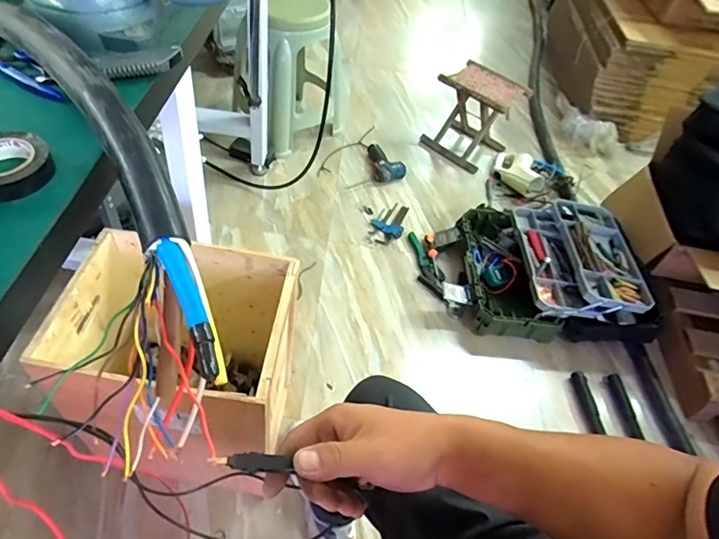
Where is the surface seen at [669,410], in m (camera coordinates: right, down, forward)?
(0.834, 0.384, 1.367)

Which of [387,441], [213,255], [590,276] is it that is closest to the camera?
[387,441]

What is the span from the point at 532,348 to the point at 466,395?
0.260 m

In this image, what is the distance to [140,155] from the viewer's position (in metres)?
0.389

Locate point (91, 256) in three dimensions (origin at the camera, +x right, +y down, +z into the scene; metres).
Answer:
(-0.474, -0.023, 0.792)

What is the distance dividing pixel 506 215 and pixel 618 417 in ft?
2.245

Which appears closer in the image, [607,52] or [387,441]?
[387,441]

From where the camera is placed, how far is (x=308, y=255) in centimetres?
152.9

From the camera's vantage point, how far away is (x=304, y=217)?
5.377 ft

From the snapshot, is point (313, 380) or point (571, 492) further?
point (313, 380)

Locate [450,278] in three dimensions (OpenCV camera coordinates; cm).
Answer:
(28.7, 2.9, 154.8)

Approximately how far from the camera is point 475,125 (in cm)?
207.1

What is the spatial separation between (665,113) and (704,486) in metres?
2.254

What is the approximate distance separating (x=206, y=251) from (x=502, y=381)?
92.5cm

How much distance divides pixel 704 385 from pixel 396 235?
3.103 ft

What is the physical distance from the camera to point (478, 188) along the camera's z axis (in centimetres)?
194.6

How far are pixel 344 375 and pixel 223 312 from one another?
0.414 meters

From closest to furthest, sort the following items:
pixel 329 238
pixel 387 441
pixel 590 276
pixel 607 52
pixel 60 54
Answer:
1. pixel 387 441
2. pixel 60 54
3. pixel 590 276
4. pixel 329 238
5. pixel 607 52

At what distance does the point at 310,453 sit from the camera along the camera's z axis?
1.068 feet

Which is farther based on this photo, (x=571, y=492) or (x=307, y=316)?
(x=307, y=316)

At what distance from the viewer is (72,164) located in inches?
15.63

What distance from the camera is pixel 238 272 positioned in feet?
2.898

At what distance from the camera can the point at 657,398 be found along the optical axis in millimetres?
1382
